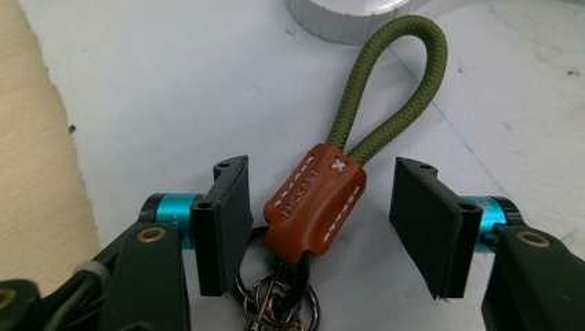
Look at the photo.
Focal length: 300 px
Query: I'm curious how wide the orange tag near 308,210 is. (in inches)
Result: Maybe 0.9 in.
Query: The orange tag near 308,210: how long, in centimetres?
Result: Roughly 3.9 cm.
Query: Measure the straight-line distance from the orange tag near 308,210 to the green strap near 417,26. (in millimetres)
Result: roughly 82 mm
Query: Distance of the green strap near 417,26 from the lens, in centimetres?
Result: The green strap near 417,26 sits about 11.4 cm away.
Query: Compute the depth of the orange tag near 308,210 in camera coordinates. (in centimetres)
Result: Roughly 9.5 cm.
